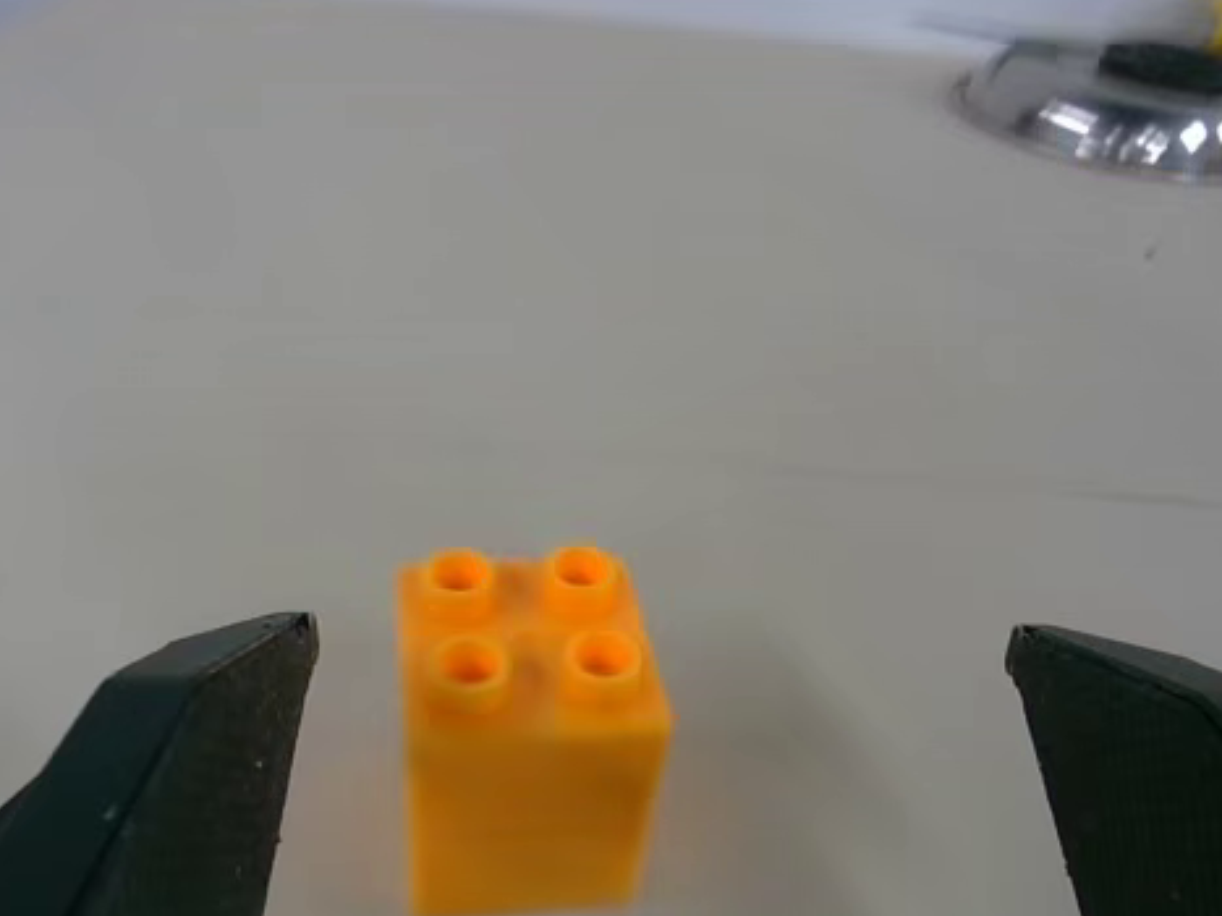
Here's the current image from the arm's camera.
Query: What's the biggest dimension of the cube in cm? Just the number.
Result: 4.8
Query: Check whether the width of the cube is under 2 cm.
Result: No.
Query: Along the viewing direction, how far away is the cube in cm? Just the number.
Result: 12.3
